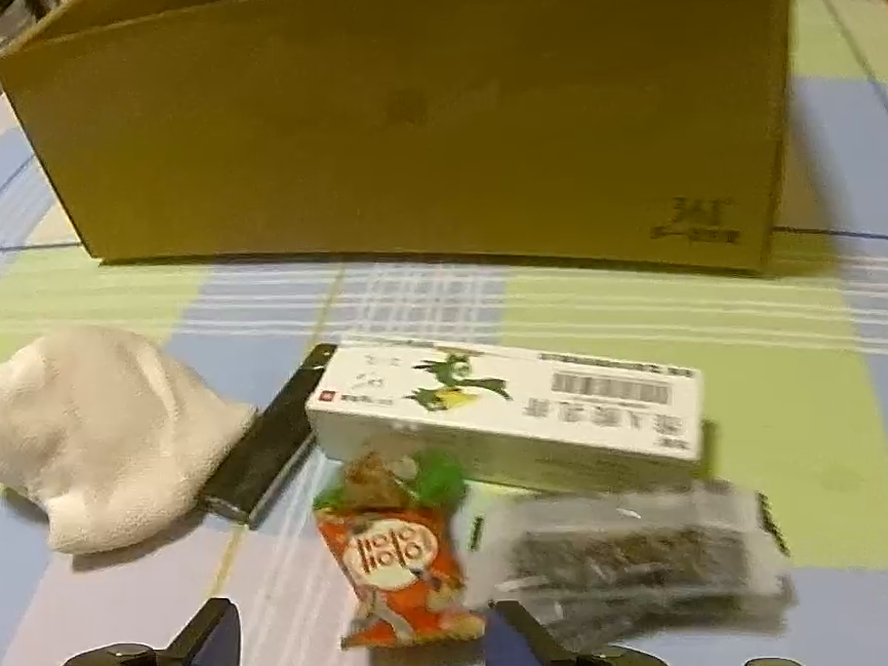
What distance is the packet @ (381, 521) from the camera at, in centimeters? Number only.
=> 23.6
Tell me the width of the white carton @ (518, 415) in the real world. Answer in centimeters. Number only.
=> 4.5
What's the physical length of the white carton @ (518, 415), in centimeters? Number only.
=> 12.7
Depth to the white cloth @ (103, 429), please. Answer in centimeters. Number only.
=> 25.4
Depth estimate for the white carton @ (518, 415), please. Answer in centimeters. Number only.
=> 23.6
